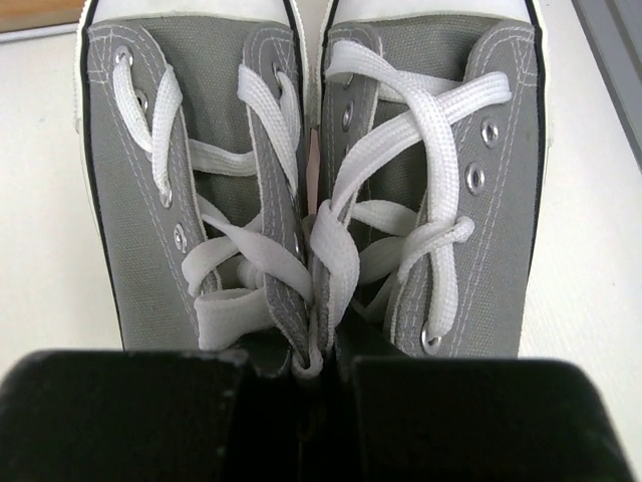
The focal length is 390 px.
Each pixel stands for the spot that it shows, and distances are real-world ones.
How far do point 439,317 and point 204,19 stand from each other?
0.128 meters

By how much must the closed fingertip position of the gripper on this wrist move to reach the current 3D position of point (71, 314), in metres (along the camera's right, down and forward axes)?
(-0.125, 0.020, 0.048)

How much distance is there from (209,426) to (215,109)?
120mm

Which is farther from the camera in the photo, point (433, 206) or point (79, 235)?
point (79, 235)

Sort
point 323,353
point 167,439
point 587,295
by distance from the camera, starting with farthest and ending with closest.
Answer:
point 587,295 > point 323,353 > point 167,439

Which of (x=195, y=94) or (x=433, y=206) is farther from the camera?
(x=195, y=94)

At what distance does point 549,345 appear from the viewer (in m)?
0.226

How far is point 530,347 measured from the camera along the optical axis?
225 millimetres

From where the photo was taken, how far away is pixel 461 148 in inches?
4.57

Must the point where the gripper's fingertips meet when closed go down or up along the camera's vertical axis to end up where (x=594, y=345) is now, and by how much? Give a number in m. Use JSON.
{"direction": "down", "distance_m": 0.044}

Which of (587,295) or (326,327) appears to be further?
(587,295)

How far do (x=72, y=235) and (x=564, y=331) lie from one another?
0.280 m

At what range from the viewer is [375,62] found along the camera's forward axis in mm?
123

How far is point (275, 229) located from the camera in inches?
4.46

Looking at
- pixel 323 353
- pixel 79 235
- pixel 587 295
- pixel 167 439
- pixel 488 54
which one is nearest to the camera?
pixel 167 439

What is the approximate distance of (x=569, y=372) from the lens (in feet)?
0.111

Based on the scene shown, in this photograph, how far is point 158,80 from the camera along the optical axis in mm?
123

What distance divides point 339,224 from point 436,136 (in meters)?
0.036

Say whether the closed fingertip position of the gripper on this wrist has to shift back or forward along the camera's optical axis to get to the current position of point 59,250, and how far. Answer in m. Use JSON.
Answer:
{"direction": "forward", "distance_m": 0.053}

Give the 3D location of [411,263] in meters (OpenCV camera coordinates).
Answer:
(0.025, 0.006, 0.109)

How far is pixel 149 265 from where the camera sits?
12.7cm

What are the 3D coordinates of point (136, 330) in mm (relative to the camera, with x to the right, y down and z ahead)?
(-63, 31, 133)

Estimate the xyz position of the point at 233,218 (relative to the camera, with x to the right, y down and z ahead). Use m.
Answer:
(-0.030, -0.007, 0.132)

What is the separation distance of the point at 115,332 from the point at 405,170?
16.6 cm

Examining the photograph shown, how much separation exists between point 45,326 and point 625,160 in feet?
1.167

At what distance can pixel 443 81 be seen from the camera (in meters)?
0.133

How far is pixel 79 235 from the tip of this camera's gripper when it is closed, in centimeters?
13.8
